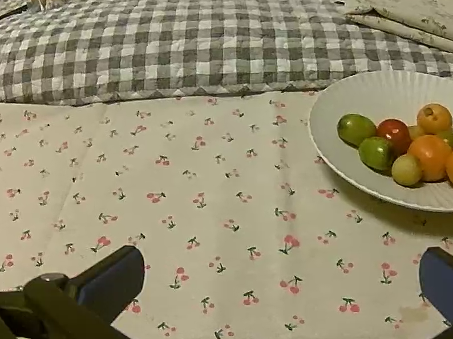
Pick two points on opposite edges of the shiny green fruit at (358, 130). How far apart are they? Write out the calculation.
Real size ≈ 3.2 cm
Endpoints: (338, 121), (370, 136)
Apparent size = √((370 − 338)² + (136 − 121)²) = 35 px
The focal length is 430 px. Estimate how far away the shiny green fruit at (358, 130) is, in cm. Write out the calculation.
Depth = focal length × real size ÷ apparent size = 430 × 3.2 ÷ 35 = 39.3 cm
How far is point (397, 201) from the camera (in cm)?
30.0
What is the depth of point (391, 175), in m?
0.362
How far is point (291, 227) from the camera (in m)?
0.335
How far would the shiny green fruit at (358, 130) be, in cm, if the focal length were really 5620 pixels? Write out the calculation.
Depth = focal length × real size ÷ apparent size = 5620 × 3.2 ÷ 35 = 513.8 cm
